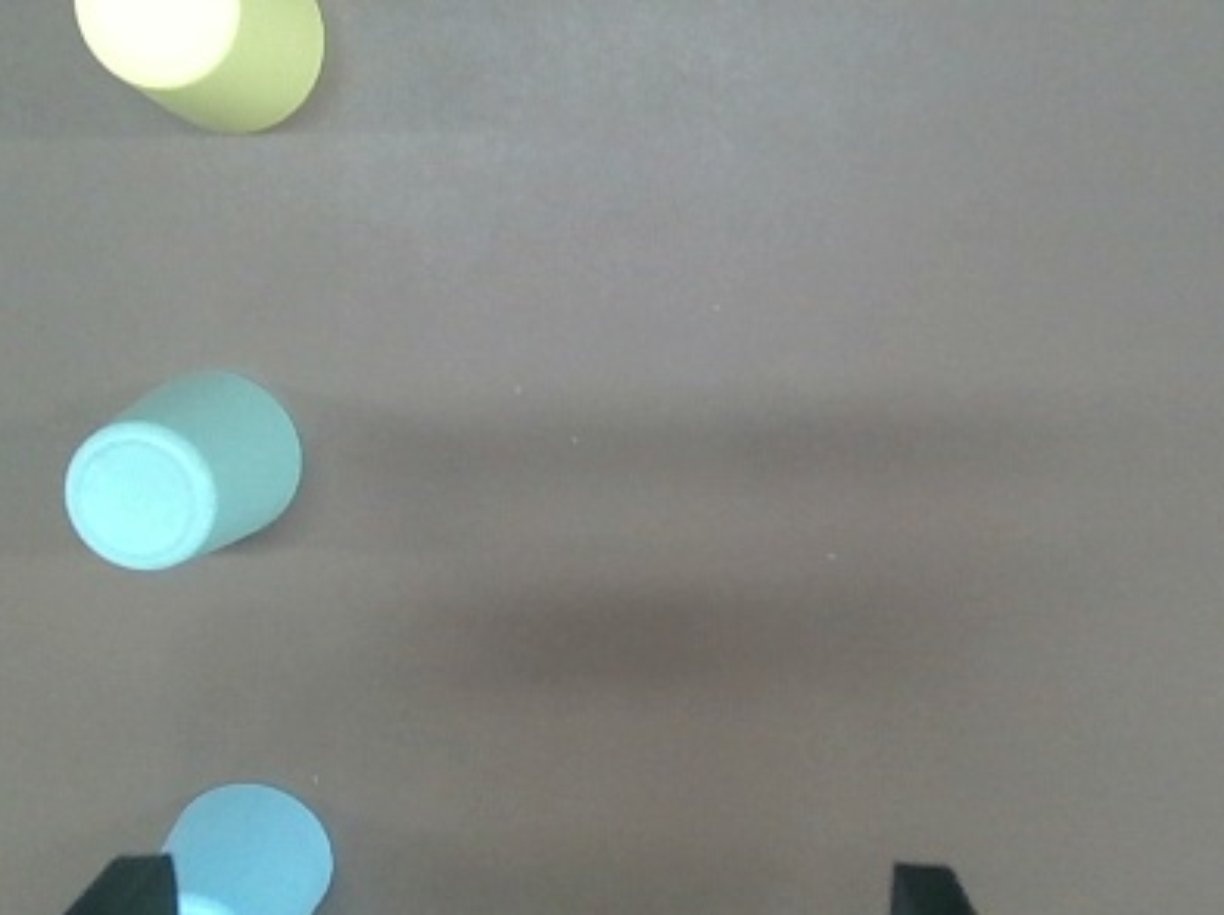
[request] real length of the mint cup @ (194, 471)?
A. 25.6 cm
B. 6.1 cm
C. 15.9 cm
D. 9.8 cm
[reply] D
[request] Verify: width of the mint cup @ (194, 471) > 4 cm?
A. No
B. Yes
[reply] B
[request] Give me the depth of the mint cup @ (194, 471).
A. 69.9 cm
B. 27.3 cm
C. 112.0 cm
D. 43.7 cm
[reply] D
